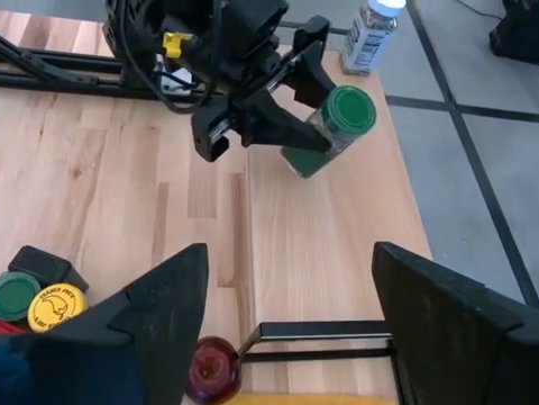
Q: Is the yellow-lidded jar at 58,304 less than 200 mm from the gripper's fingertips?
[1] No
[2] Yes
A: [1] No
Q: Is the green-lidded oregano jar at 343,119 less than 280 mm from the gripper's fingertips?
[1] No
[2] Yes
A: [2] Yes
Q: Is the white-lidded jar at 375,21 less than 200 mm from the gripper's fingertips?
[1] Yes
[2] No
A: [2] No
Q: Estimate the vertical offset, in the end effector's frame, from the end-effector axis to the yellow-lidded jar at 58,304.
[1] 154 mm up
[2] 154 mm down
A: [2] 154 mm down
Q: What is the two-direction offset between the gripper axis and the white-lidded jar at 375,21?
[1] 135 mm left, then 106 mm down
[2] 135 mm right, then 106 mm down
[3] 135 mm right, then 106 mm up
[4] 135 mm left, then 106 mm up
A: [3] 135 mm right, then 106 mm up
